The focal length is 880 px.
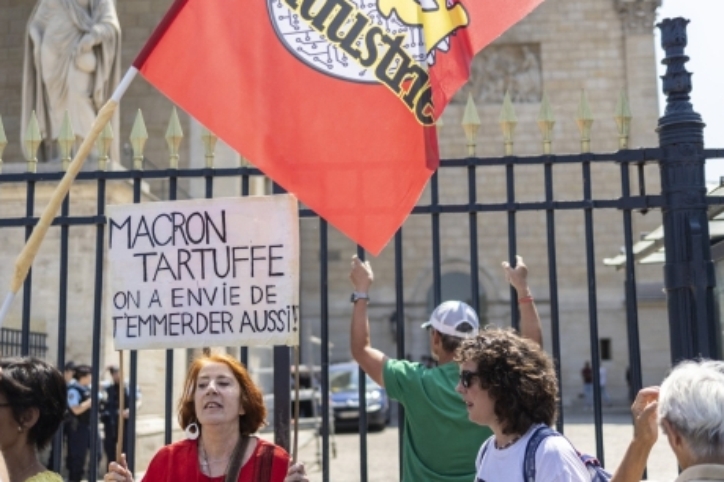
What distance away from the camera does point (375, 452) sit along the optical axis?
50.4 feet

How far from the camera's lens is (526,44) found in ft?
90.6

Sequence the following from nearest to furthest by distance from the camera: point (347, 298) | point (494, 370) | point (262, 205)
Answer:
point (494, 370)
point (262, 205)
point (347, 298)

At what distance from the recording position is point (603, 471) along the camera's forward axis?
2.93m

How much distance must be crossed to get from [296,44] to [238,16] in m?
0.28

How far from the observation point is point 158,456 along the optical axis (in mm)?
3129

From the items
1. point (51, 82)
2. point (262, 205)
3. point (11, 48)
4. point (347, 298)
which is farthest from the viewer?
point (347, 298)

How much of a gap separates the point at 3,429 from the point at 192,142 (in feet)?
48.1

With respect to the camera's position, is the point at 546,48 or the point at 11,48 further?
the point at 546,48

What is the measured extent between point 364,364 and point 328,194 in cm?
75

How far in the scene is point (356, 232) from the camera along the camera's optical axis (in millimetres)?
3723

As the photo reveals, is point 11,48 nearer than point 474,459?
No

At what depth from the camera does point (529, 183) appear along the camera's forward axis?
24.8 metres

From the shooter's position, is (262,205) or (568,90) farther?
(568,90)

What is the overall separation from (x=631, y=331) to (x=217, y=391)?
7.29 ft

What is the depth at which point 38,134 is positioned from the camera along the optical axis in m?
4.77

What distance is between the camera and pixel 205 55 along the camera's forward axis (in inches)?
148

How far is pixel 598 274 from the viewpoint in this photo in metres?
27.1

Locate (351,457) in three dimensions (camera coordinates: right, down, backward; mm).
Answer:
(-175, 3686, -14921)

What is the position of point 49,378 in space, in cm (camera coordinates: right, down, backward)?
(-102, 45, -286)

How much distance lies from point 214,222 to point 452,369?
1.15 m

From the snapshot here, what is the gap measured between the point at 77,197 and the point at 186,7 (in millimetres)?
7940

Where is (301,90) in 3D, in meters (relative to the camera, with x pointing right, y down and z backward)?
(-0.26, -0.65, -3.80)
